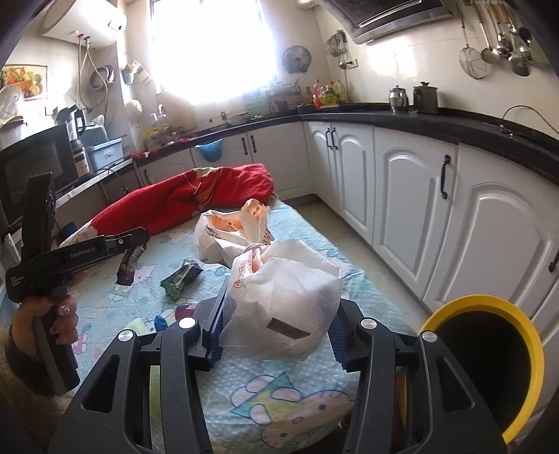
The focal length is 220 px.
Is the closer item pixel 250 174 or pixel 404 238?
pixel 250 174

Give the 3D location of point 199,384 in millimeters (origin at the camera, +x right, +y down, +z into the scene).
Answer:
(-85, 168, 176)

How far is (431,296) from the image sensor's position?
0.605 m

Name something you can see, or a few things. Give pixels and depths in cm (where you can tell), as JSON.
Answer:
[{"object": "knotted white plastic bag", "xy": [283, 304], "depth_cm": 8.2}, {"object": "green snack packet", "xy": [182, 278], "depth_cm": 31.1}, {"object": "yellow-rimmed black bin", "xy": [489, 363]}]

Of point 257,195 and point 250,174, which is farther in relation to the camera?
point 250,174

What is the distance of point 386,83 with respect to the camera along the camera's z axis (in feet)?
3.551

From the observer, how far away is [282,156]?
1.518m

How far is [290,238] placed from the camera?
0.387 metres

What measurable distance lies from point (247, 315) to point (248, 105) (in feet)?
6.721

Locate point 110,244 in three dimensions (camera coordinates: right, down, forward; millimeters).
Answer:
(-157, 15, 156)

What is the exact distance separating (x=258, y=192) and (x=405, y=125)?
19.75 inches

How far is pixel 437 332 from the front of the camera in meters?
0.225

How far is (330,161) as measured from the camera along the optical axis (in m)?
1.235

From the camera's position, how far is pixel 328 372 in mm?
175

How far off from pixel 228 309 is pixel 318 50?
235.5cm

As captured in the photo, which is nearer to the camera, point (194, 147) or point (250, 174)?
point (250, 174)

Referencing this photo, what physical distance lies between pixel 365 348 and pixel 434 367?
1.15 inches

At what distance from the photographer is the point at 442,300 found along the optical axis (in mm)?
544
